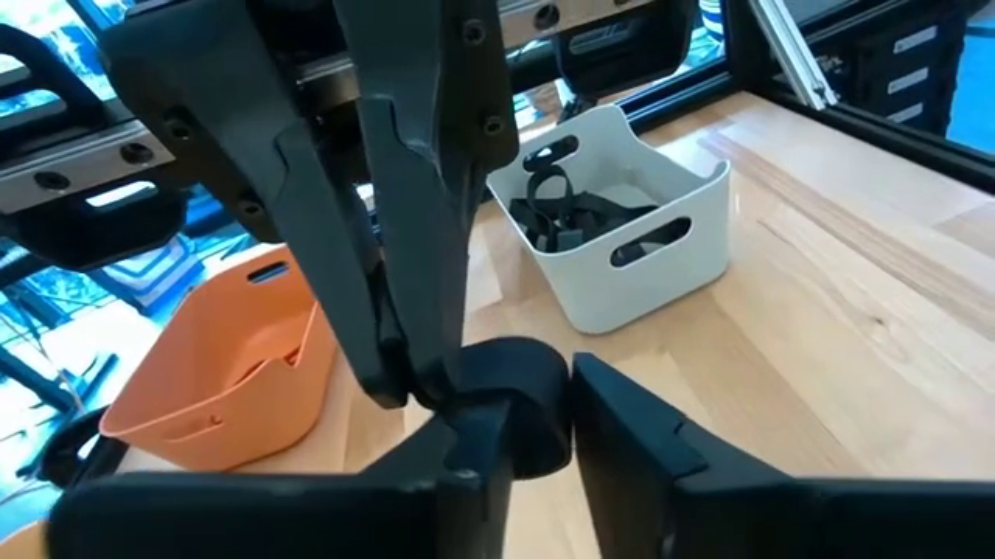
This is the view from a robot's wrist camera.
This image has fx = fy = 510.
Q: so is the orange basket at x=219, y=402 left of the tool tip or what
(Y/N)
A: Y
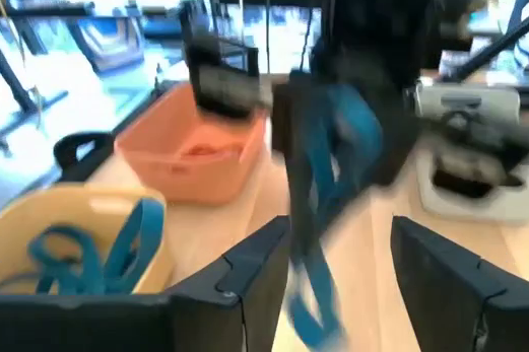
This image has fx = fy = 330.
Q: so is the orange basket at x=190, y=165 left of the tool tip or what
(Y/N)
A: Y
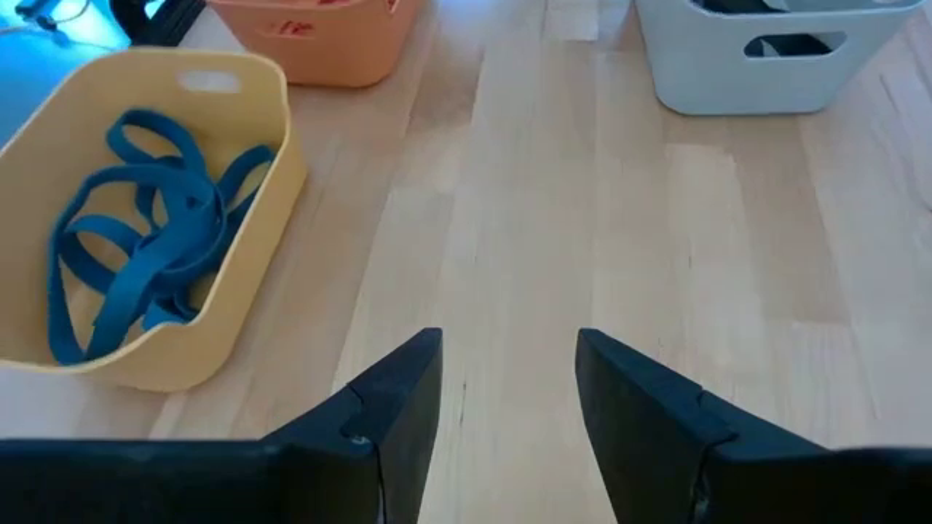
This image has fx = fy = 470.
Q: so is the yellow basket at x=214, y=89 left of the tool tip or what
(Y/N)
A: Y
